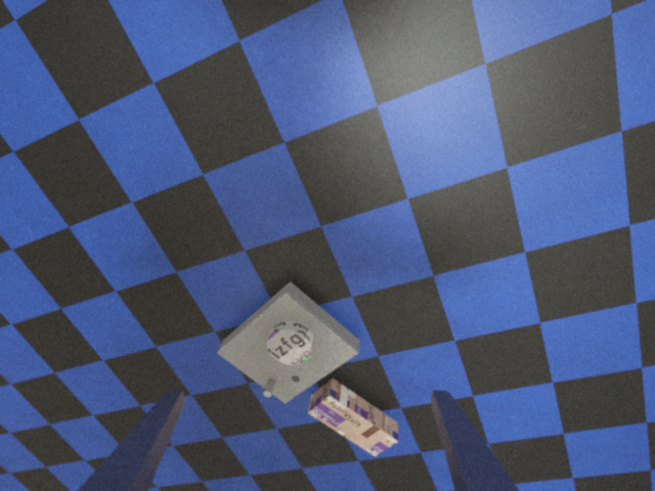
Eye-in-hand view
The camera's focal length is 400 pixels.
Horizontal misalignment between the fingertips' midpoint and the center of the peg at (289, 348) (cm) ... 7 cm
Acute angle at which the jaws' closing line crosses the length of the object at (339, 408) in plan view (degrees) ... 39 degrees
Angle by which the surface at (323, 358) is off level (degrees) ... 0 degrees
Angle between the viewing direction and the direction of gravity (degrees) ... 29 degrees
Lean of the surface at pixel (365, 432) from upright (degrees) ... 90 degrees
